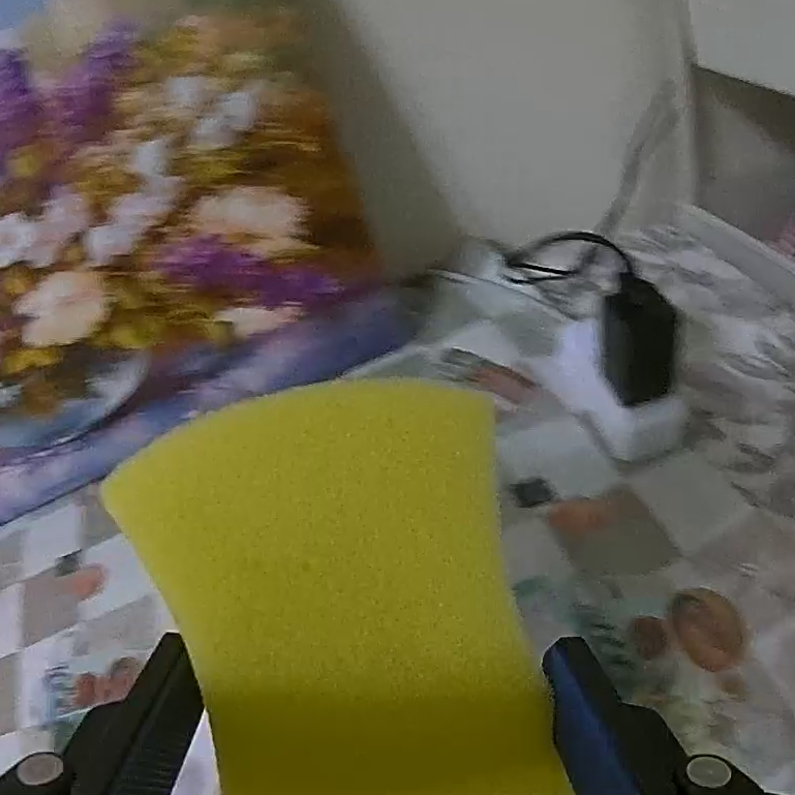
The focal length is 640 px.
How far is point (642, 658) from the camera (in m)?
0.299
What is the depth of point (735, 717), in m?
0.260
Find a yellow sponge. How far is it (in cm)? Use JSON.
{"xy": [314, 532], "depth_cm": 10.5}
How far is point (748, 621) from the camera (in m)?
0.291
